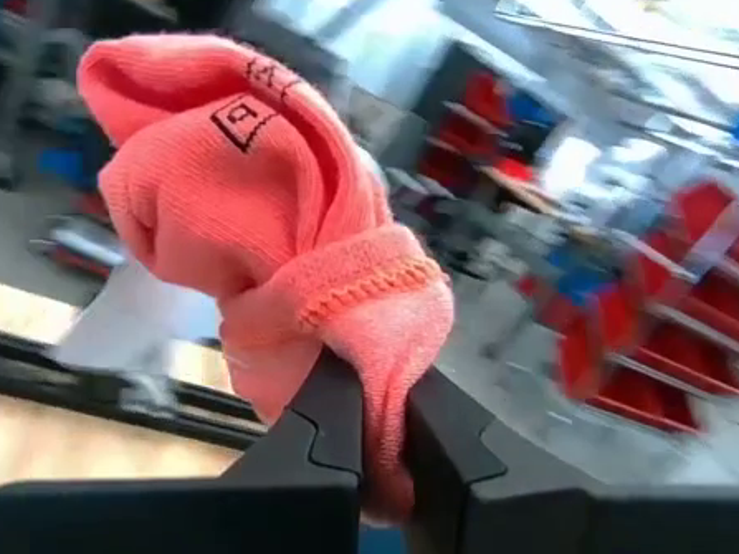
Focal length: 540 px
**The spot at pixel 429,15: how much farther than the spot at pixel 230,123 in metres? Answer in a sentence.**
The spot at pixel 429,15 is more remote from the camera than the spot at pixel 230,123 by 4.52 m.

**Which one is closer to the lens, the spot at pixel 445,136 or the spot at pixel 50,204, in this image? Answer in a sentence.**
For the spot at pixel 445,136 versus the spot at pixel 50,204, closer to the camera is the spot at pixel 50,204.

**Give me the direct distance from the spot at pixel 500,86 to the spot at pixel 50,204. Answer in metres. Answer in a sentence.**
Measured point to point, the spot at pixel 500,86 and the spot at pixel 50,204 are 3.60 m apart.

